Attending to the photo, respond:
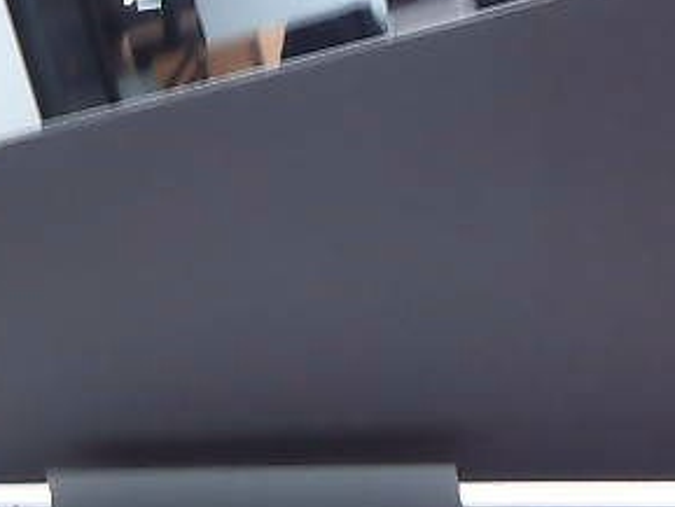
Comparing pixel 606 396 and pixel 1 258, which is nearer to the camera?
pixel 606 396

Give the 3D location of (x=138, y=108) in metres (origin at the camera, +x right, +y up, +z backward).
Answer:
(-0.147, 0.107, -0.772)

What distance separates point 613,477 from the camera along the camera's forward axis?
2.344 ft

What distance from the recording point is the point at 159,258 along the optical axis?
0.803 meters

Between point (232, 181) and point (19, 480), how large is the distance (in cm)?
38.1

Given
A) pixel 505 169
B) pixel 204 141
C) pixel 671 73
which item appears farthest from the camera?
pixel 204 141

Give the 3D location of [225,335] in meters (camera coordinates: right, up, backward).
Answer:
(-0.084, -0.062, -0.801)

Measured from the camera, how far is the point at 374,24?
127.87 inches

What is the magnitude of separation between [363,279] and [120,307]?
0.700 feet

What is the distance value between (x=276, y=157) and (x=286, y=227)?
51 mm

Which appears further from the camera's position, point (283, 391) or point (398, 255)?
point (283, 391)

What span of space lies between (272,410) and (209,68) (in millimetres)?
4056

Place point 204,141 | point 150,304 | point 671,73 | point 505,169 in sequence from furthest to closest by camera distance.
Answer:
point 150,304
point 204,141
point 505,169
point 671,73

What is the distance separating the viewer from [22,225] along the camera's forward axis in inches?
33.49

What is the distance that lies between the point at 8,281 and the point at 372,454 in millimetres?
337

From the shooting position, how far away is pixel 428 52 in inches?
26.55

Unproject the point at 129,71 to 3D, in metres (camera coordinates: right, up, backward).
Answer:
(-1.260, 1.109, -6.327)

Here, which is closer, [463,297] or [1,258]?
[463,297]

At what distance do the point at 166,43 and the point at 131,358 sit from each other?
5.950 metres

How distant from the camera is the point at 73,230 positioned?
0.830m

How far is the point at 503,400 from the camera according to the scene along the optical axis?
72.6cm

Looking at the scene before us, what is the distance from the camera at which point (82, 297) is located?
2.782 feet

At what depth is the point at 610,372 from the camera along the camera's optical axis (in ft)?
2.268
